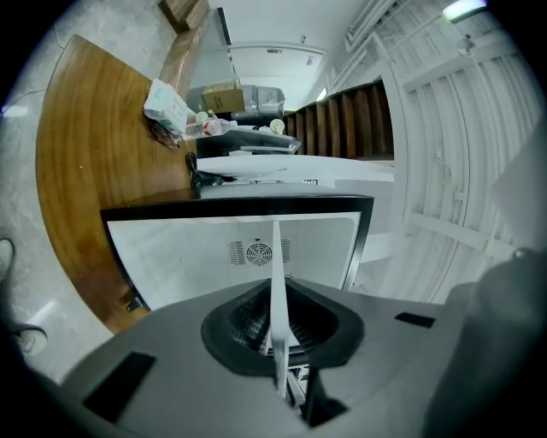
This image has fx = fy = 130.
What's the depth to the surface at (x=279, y=139)? (Unit: m) Roughly 1.000 metres.
Distance from camera: which is greater, the surface at (x=341, y=137) or the surface at (x=254, y=198)? The surface at (x=341, y=137), it's more distant.
Is the distance from the camera to the surface at (x=267, y=214) smaller than the distance from the camera to the surface at (x=220, y=104)? Yes or no? yes
Distance between the surface at (x=190, y=117) and the surface at (x=220, y=104) please
(Unit: m) 1.337 metres
distance from camera to the surface at (x=333, y=142)? (Unit: m) It's roughly 1.945 metres from the lens.
What distance separates the surface at (x=190, y=117) from the camera? (Unit: m) Looks like 0.434 metres.
